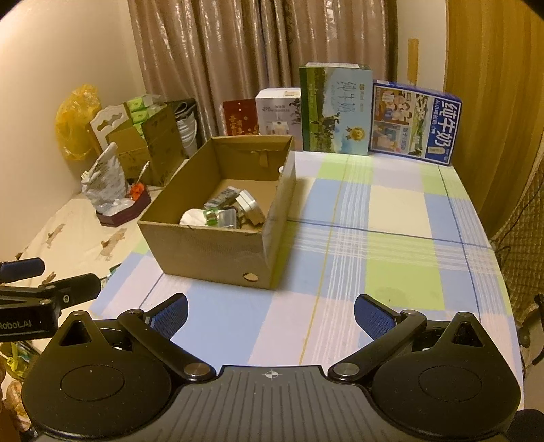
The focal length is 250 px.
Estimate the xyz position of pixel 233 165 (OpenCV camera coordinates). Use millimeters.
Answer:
(-97, -183, 644)

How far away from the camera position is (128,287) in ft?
1.427

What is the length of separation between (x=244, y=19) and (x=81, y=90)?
111.6cm

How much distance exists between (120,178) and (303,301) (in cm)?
115.3

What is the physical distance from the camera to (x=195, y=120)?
1598 mm

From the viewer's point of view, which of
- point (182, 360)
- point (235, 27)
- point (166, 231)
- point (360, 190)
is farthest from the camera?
point (235, 27)

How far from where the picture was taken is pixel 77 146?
115.6cm

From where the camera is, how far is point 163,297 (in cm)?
41.5

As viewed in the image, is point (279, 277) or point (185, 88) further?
point (185, 88)

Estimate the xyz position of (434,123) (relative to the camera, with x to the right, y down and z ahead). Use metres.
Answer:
(0.482, -0.332, 0.584)

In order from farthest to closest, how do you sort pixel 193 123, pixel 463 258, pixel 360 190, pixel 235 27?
pixel 193 123, pixel 235 27, pixel 360 190, pixel 463 258

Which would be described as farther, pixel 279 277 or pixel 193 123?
pixel 193 123

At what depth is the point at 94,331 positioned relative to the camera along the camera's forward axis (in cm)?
6.3

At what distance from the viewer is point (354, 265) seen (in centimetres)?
43.6

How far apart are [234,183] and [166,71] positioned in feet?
5.232

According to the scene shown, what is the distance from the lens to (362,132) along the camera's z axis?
0.667 m

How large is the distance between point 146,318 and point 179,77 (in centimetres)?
199.0

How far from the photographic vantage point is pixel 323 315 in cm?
36.9

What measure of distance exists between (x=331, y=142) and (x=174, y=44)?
5.080ft

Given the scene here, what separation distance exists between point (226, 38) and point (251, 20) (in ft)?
0.706

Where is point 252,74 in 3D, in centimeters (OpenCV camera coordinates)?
(-12.3, -105.6, 143.3)

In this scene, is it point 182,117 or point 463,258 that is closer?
point 463,258

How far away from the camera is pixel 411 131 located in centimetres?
63.4
